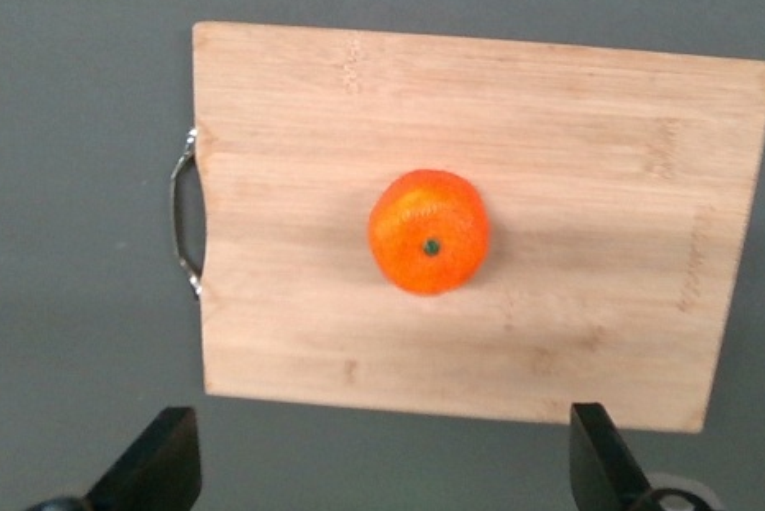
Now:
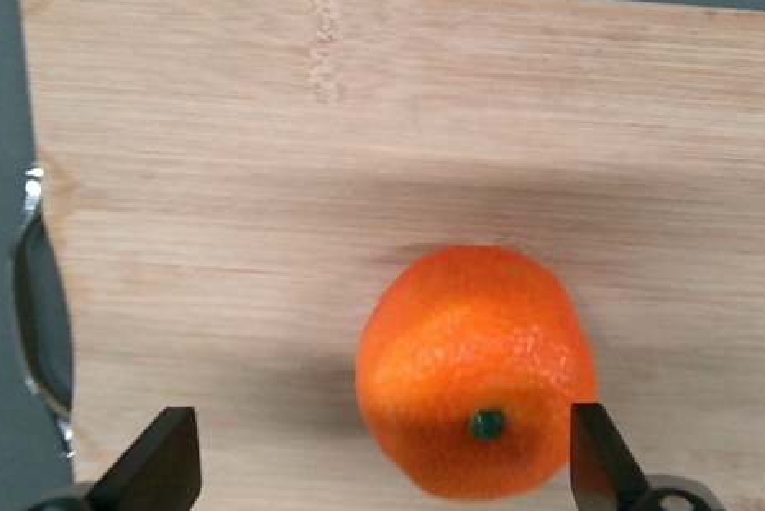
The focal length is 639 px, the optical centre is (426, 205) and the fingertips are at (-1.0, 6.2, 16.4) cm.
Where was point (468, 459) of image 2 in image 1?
[422, 264]
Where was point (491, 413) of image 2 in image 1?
[433, 240]
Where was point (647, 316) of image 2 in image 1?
[528, 213]
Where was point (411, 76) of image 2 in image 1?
[396, 80]
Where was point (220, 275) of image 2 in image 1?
[292, 189]
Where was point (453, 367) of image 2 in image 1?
[414, 218]
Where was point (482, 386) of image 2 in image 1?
[428, 227]
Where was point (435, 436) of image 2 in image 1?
[406, 252]
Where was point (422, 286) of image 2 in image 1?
[400, 184]
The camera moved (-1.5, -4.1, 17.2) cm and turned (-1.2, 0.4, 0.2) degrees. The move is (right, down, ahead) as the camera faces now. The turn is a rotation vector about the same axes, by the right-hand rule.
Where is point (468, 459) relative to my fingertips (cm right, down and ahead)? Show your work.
In image 1: (422, 264)
Lens distortion: small
Corrected for the turn = (422, 264) rotated by (1.2, -0.4, -0.2) degrees = (418, 251)
Parallax in y = 251 − 459 = -208 px
Pixels from centre = 251 − 205 = 46 px
Depth = (focal length × move down − pixels from centre × move ahead) ÷ parallax = (639 × (-4.1) − 46 × 17.2) ÷ (-208) = (-2619.9 − 791.2) ÷ (-208) = -3411.1 ÷ (-208) = 16.4 cm
Right of the camera = (x − centre x) × depth ÷ focal length = (468 − 426) × 16.4 ÷ 639 = 1.1 cm
Down from the camera = (y − centre y) × depth ÷ focal length = (459 − 205) × 16.4 ÷ 639 = 6.5 cm
Offset = (right, down, depth) − fingertips = (1.1, 6.5, 16.4) − (-1.0, 6.2, 16.4) = (2.1, 0.3, 0.0) cm
Is that point where the fingertips would close? maybe
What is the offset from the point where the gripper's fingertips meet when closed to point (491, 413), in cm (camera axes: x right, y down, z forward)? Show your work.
In image 1: (433, 240)
Lens distortion: small
Corrected for the turn = (433, 240) rotated by (1.2, -0.4, -0.2) degrees = (429, 227)
Parallax in y = 227 − 413 = -186 px
Pixels from centre = 227 − 205 = 22 px
Depth = (focal length × move down − pixels from centre × move ahead) ÷ parallax = (639 × (-4.1) − 22 × 17.2) ÷ (-186) = (-2619.9 − 378.4) ÷ (-186) = -2998.3 ÷ (-186) = 16.1 cm
Right of the camera = (x − centre x) × depth ÷ focal length = (491 − 426) × 16.1 ÷ 639 = 1.6 cm
Down from the camera = (y − centre y) × depth ÷ focal length = (413 − 205) × 16.1 ÷ 639 = 5.2 cm
Offset = (right, down, depth) − fingertips = (1.6, 5.2, 16.1) − (-1.0, 6.2, 16.4) = (2.6, -1.0, -0.3) cm
Is that point where the fingertips would close? maybe
